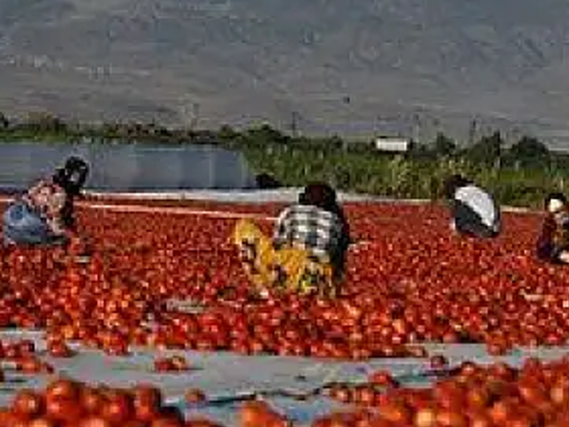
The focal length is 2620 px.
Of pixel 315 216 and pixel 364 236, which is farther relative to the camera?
pixel 364 236

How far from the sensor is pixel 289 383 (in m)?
17.4

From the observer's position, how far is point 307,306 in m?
22.9

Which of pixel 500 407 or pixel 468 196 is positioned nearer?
pixel 500 407

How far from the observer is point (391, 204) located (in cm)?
7071

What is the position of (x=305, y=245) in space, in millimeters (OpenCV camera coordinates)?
(203, 299, 24928)

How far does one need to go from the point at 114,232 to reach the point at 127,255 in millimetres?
8807

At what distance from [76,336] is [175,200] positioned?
45343 mm

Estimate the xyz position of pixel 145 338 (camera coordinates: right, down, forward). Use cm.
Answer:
(-106, 95, 1988)

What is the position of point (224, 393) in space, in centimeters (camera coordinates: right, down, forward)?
(-38, 114, 1657)

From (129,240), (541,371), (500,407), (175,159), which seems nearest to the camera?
(500,407)

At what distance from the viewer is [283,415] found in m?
15.1

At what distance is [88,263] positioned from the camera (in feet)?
97.1

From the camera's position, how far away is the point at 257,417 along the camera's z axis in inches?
556

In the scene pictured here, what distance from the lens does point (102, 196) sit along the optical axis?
65.2 meters

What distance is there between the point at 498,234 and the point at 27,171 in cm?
2777

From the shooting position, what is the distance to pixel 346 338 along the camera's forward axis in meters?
20.2

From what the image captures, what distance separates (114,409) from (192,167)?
211ft

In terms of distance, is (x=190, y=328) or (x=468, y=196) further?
(x=468, y=196)

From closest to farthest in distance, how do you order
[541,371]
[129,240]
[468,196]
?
1. [541,371]
2. [129,240]
3. [468,196]

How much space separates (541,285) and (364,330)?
944 centimetres

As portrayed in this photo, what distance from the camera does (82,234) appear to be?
3787cm

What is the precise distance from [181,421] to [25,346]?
5.81m
